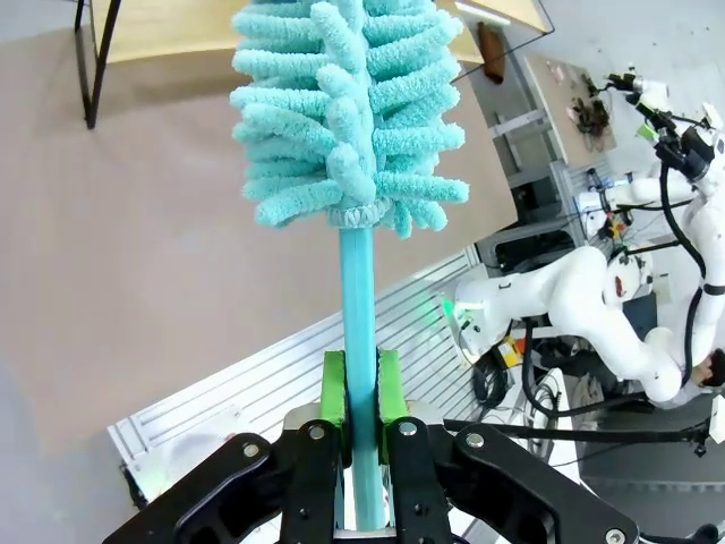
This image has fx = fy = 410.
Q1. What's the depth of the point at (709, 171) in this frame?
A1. 56.7 cm

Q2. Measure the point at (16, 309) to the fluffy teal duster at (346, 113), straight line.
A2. 53.9 cm

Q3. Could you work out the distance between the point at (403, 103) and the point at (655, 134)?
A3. 71.9 cm

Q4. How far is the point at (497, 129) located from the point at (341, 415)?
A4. 217.3 cm

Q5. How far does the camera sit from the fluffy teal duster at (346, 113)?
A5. 9.2 cm

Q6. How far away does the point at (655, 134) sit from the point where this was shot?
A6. 57.1 cm

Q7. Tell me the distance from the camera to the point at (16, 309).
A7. 39.2 cm

